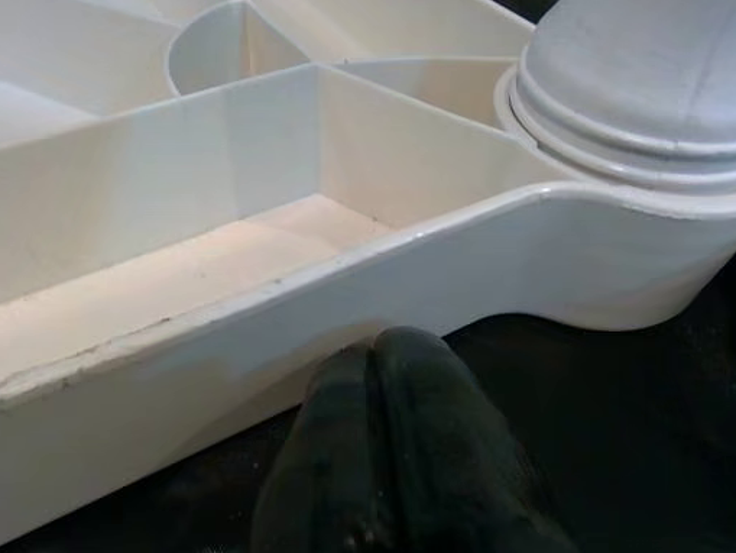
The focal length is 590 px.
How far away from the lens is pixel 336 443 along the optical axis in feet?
0.208

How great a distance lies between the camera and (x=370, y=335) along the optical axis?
95 millimetres

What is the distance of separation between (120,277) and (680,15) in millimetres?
116

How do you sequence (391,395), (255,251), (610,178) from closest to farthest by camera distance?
(391,395) → (610,178) → (255,251)

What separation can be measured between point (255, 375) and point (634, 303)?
0.078 metres

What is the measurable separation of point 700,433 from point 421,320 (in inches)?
2.17

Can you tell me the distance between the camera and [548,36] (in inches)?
4.06

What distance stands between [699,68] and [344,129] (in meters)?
0.070

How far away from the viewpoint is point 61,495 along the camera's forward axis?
8.5 cm

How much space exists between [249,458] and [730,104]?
94 mm

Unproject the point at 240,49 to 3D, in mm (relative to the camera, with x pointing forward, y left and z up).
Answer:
(171, 38, 66)

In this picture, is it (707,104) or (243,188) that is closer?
(707,104)

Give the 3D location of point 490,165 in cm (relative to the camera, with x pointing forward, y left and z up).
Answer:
(11.1, -2.3, 2.1)

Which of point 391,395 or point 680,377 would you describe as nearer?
point 391,395

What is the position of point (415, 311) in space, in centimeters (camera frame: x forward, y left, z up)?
(9.8, -0.8, -0.6)

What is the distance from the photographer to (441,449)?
0.061 metres

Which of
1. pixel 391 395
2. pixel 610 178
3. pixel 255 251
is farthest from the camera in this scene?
pixel 255 251

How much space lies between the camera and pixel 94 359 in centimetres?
6.4

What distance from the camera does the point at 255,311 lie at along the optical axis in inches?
2.95

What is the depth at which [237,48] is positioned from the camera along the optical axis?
6.71 inches

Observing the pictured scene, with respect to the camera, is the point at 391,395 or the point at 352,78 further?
the point at 352,78

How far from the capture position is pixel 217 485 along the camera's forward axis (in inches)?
3.74
